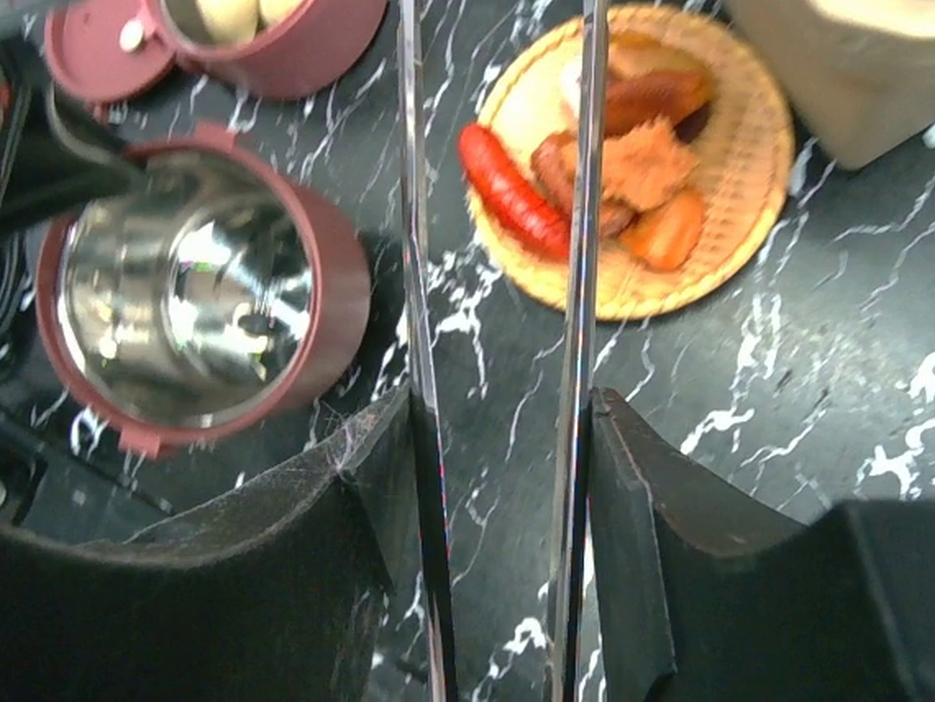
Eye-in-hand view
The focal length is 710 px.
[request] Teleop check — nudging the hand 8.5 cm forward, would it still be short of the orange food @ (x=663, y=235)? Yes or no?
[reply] Yes.
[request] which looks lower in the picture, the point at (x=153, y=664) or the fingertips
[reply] In the picture, the point at (x=153, y=664) appears lower than the fingertips.
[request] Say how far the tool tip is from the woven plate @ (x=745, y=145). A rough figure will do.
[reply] About 28 cm from the woven plate.
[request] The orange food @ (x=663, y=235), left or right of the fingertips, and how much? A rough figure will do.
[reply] Just about 8 cm to the right.
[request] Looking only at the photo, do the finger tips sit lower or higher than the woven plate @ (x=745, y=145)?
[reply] In the photo, the finger tips appear lower than the woven plate @ (x=745, y=145).
